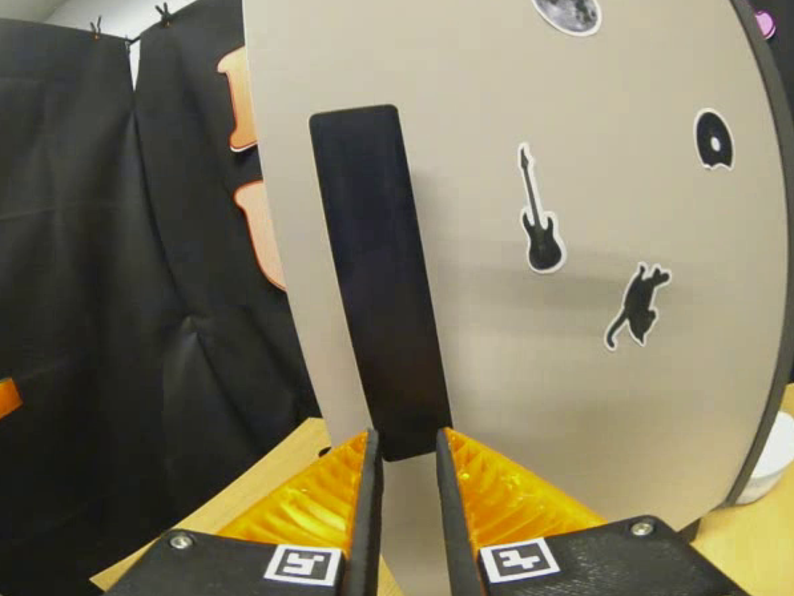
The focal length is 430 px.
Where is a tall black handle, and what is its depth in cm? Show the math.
Pixel: (382, 270)
Opposite edges: (341, 290), (426, 275)
Size in pixels = √((426 − 341)² + (290 − 275)²) = 86 px
Actual size ≈ 2.6 cm
Distance = focal length × actual size / size in pixels = 430 × 2.6 / 86 = 13.0 cm
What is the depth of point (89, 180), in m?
0.495
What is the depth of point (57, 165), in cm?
46.2
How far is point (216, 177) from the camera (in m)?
0.497
